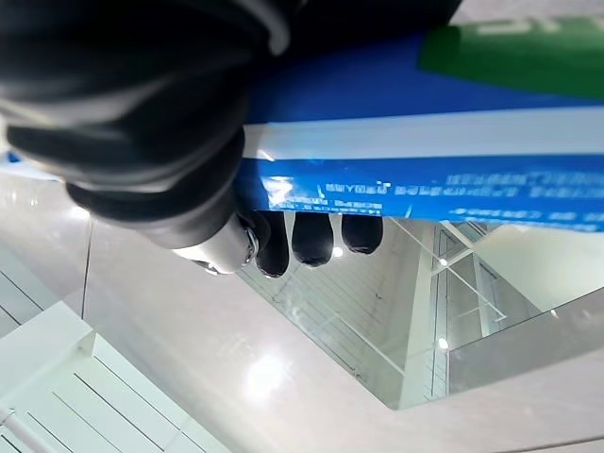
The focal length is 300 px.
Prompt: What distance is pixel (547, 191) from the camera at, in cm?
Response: In this image, the depth of pixel (547, 191) is roughly 6.0 cm.

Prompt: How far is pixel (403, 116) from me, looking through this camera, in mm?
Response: Pixel (403, 116) is at a depth of 63 mm.

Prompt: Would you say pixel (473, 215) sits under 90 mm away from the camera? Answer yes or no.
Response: yes

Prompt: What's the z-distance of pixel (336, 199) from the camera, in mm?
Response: Seen from the camera, pixel (336, 199) lies at a depth of 82 mm.

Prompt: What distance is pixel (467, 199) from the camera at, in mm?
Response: Pixel (467, 199) has a depth from the camera of 67 mm.

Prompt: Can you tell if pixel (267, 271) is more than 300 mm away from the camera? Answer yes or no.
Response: no

